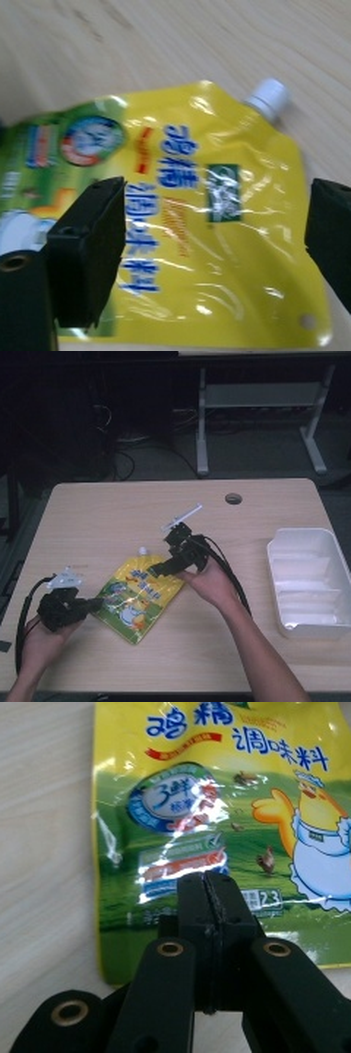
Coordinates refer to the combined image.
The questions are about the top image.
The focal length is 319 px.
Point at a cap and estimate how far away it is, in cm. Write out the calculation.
Pixel: (268, 94)
Opposite edges: (256, 87), (282, 108)
Span in pixels = √((282 − 256)² + (108 − 87)²) = 33 px
Physical span ≈ 2.3 cm
Depth = focal length × physical span ÷ span in pixels = 319 × 2.3 ÷ 33 = 22.2 cm
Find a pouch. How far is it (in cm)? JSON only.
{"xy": [190, 190], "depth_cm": 17.4}
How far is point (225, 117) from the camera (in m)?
0.192
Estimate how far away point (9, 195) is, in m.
0.194
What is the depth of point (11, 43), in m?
0.281
